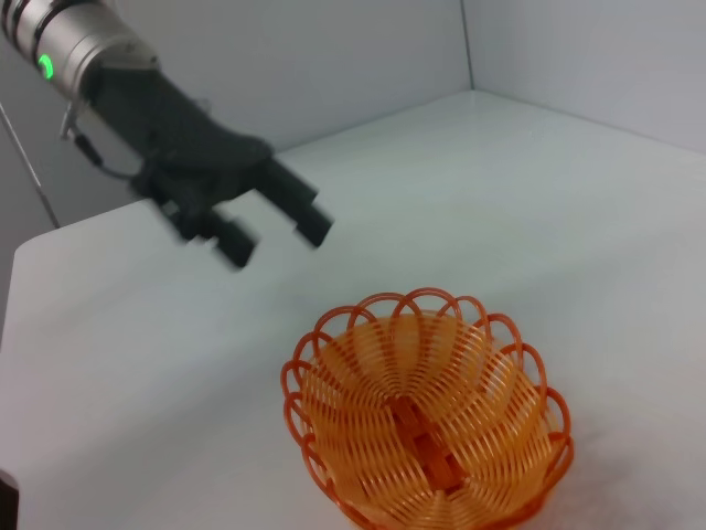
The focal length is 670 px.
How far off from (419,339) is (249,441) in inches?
4.21

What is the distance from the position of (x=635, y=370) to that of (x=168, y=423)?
0.851 ft

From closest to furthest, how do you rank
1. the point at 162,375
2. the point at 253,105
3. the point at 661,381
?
the point at 661,381
the point at 162,375
the point at 253,105

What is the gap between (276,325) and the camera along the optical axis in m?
0.461

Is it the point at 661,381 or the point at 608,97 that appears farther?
the point at 608,97

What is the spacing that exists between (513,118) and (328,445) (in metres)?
0.521

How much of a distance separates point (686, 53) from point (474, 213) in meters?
0.200

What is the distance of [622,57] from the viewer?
1.920ft

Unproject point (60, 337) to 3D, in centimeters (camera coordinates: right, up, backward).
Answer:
(-23.1, -5.4, -51.8)

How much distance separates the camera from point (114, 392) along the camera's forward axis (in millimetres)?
433

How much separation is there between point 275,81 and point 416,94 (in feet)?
0.596

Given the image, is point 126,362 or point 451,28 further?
point 451,28

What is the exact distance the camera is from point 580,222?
490mm

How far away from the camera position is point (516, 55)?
2.424 ft

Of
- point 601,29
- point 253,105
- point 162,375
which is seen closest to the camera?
point 162,375

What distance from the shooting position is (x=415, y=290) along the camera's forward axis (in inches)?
14.96

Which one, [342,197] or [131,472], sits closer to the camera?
[131,472]

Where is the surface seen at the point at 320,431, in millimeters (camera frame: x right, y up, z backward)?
(-19, -76, -310)

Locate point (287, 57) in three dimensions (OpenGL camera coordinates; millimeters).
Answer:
(-83, 237, -761)

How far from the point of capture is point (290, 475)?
33.1 cm

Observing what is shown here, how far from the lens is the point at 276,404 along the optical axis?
38.3 cm

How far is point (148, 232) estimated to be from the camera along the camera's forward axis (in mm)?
677

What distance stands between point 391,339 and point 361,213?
26.1cm
